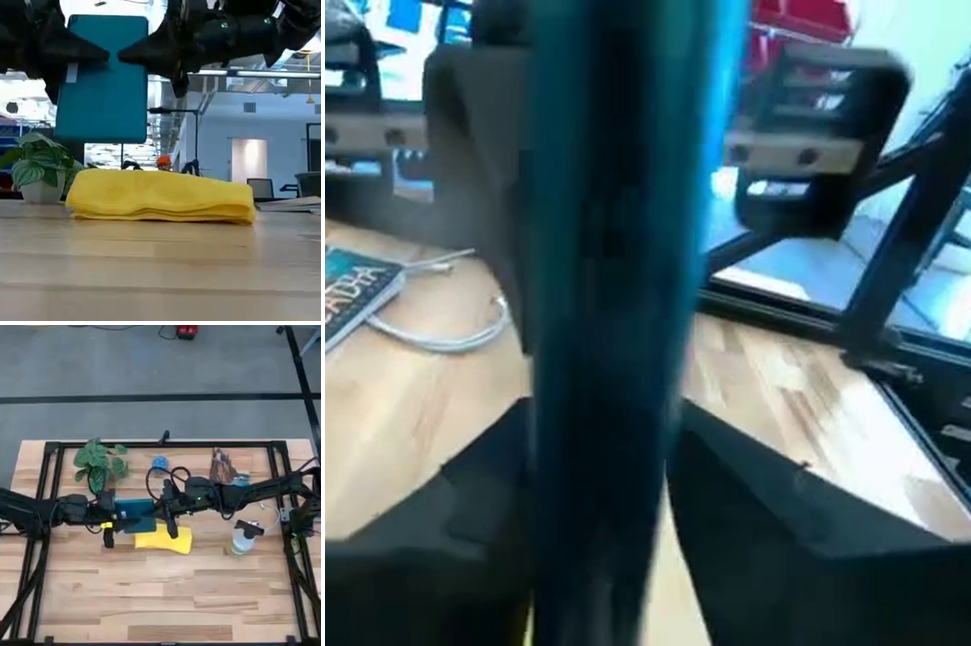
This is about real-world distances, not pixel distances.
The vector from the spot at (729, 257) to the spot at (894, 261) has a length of 170 mm.
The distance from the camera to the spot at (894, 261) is 662 mm.
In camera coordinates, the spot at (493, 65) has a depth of 141 mm.
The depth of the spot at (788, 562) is 64 mm.
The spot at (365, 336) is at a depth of 424 mm.
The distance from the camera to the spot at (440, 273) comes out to 551 mm.
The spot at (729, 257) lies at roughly 665 mm from the camera.
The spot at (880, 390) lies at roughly 642 mm from the camera.
